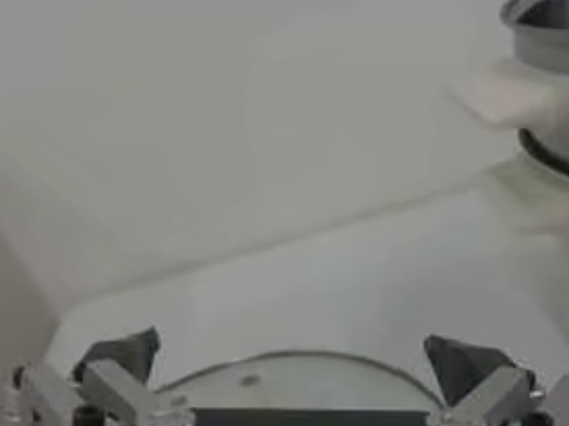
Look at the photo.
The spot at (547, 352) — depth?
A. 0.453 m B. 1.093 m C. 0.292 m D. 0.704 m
A

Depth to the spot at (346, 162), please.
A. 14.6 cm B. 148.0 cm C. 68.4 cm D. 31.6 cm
C

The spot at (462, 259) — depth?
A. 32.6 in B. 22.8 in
B

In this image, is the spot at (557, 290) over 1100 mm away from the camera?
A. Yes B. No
B

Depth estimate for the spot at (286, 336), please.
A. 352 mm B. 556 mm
B

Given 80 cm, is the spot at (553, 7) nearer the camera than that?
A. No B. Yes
B

